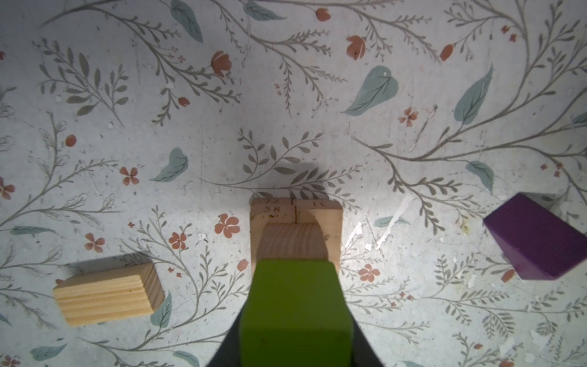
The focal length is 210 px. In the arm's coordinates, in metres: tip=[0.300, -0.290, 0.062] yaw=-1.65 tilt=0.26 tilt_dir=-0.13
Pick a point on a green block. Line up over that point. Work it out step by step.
Green block: at (295, 315)
Spot straight below the gripper: (290, 246)
Gap right in the image: about 0.000 m
Gap up in the image: about 0.022 m (measured parallel to the ground, though from here the point appears below the landing spot)
Image right, in the arm's axes = (cos(yaw), sin(yaw)) = (cos(-1.65), sin(-1.65)) = (-0.079, -0.997)
Image up, in the arm's axes = (-sin(yaw), cos(yaw)) = (0.997, -0.079)
Move = gap right * image right + gap up * image up = 0.000 * (-0.079, -0.997) + 0.022 * (0.997, -0.079) = (0.022, -0.002) m
Goal = tip + move = (0.300, -0.290) + (0.022, -0.002) = (0.322, -0.292) m
Length of the move = sqrt(0.022^2 + (-0.002)^2) = 0.022 m
Already lined up (within 0.02 m)? 0.022 >= 0.02, so no
